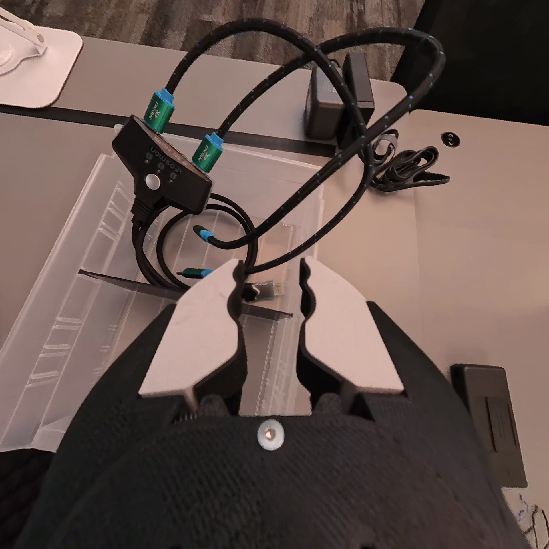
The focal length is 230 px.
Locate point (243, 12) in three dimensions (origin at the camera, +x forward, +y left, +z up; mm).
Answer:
(1505, 205, 1710)

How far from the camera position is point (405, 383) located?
0.210 feet

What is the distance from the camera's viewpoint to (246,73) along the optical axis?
0.391 metres

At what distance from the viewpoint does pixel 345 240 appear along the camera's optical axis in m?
0.320

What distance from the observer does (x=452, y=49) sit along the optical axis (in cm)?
45.2

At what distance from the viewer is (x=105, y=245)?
9.08 inches

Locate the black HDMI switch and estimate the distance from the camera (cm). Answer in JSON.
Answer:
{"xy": [166, 175], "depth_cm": 21.8}

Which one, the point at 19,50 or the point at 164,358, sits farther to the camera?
the point at 19,50

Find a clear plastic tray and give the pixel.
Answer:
[74,297]

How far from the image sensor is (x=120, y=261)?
0.835 feet

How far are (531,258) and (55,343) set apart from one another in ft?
2.019

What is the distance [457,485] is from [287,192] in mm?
257

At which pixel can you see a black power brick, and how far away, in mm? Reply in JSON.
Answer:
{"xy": [323, 98], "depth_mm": 306}

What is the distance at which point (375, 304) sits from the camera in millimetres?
93

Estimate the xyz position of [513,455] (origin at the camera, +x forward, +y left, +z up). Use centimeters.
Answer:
(26.9, -27.9, -21.1)

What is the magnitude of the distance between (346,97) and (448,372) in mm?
345

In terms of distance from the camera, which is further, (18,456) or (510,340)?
(510,340)

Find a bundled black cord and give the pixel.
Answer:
(410, 169)

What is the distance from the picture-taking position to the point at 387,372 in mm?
67

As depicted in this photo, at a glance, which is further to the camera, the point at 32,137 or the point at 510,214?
the point at 510,214

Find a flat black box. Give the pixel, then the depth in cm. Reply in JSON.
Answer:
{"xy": [490, 416], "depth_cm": 27.9}

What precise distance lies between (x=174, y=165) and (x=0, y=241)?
26.7 cm
